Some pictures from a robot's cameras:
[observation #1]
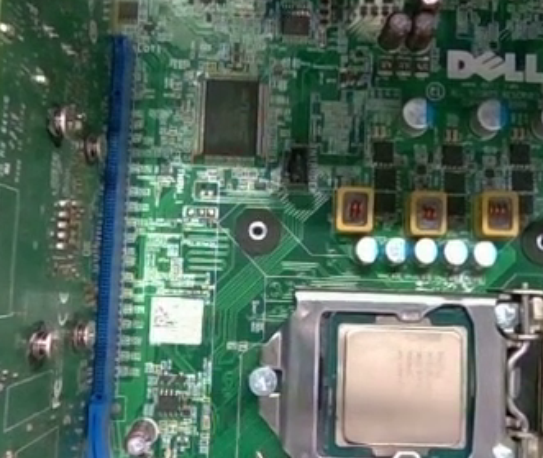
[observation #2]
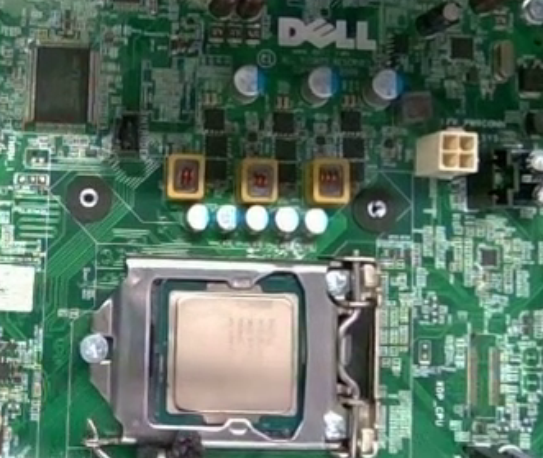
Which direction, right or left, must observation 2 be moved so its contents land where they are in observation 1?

right

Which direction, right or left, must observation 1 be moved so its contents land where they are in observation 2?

left

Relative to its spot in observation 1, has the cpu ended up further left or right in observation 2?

left

